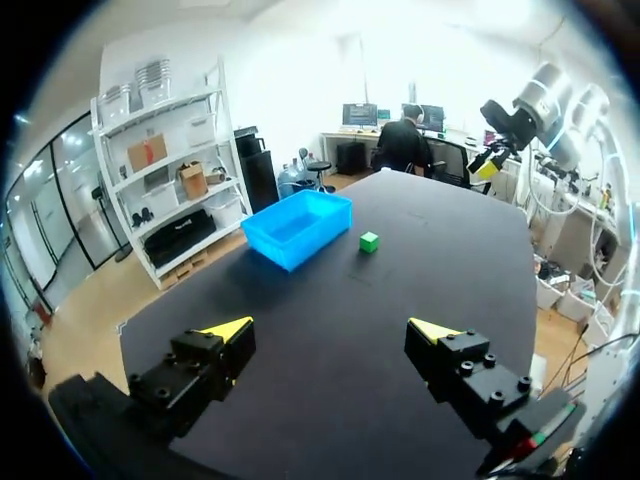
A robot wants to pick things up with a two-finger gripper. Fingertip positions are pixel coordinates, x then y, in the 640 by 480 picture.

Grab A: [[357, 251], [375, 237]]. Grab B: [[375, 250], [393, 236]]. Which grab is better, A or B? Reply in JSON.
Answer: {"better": "A", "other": "finger_hits_object"}

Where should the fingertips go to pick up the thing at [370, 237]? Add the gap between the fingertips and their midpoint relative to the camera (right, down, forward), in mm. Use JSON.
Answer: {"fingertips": [[354, 249], [384, 240]], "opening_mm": 75, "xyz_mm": [88, 1, 459]}

